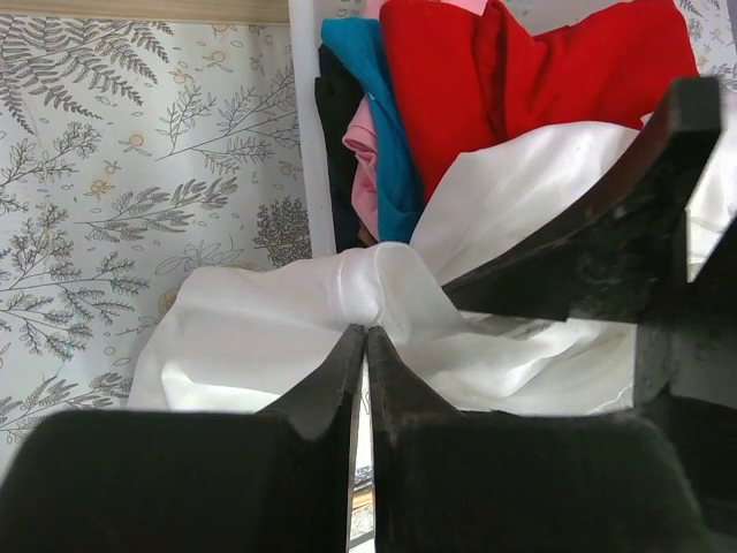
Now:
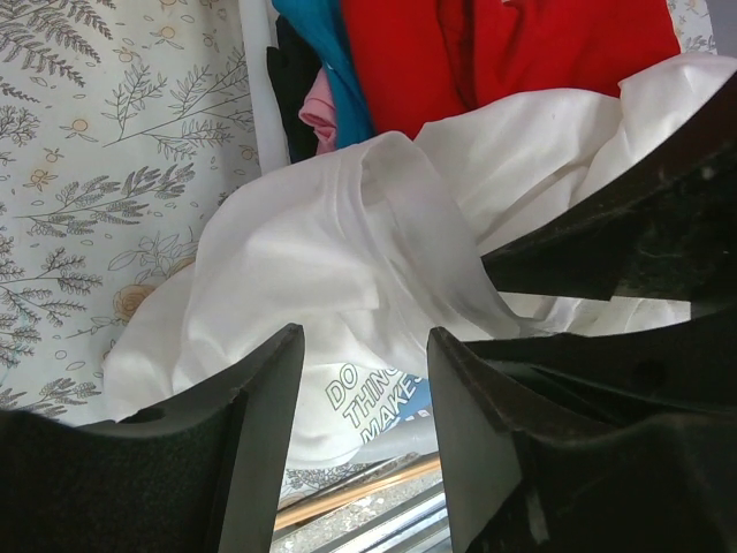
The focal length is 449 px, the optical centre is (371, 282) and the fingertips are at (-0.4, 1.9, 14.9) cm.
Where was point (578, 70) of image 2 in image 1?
[602, 104]
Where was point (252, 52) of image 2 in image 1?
[301, 78]
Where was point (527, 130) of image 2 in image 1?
[553, 161]
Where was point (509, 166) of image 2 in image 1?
[535, 194]
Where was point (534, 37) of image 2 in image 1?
[562, 71]
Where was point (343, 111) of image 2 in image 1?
[383, 138]
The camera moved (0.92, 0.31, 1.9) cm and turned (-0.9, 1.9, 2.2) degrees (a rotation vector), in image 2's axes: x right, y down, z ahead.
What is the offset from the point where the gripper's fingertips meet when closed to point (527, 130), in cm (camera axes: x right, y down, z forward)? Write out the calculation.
Same point in image 1: (553, 161)
Lens distortion: small
With the camera's turn undone = (553, 161) rotated by (0.9, -1.9, -2.2) degrees = (532, 148)
Disparity in y = 148 − 130 = 18 px
Pixels from centre = 148 − 282 = -134 px
Depth = (focal length × move down − pixels from centre × move ahead) / disparity = (449 × 0.31 − (-134) × 1.9) / 18 = (139.19 − (-254.6)) / 18 = 393.79 / 18 = 21.9 cm
Right of the camera = (x − centre x) × depth / focal length = (527 − 371) × 21.9 / 449 = 7.6 cm
Down from the camera = (y − centre y) × depth / focal length = (130 − 282) × 21.9 / 449 = -7.4 cm
Offset = (right, down, depth) − fingertips = (7.6, -7.4, 21.9) − (-0.4, 1.9, 14.9) = (8.0, -9.3, 7.0) cm
Between the fingers? no
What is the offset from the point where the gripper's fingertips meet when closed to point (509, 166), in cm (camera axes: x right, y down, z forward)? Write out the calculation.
Same point in image 1: (535, 194)
Lens distortion: small
With the camera's turn undone = (535, 194) rotated by (0.9, -1.9, -2.2) degrees = (515, 182)
Disparity in y = 182 − 166 = 16 px
Pixels from centre = 182 − 282 = -100 px
Depth = (focal length × move down − pixels from centre × move ahead) / disparity = (449 × 0.31 − (-100) × 1.9) / 16 = (139.19 − (-190)) / 16 = 329.19 / 16 = 20.6 cm
Right of the camera = (x − centre x) × depth / focal length = (509 − 371) × 20.6 / 449 = 6.3 cm
Down from the camera = (y − centre y) × depth / focal length = (166 − 282) × 20.6 / 449 = -5.3 cm
Offset = (right, down, depth) − fingertips = (6.3, -5.3, 20.6) − (-0.4, 1.9, 14.9) = (6.7, -7.2, 5.7) cm
Between the fingers? no
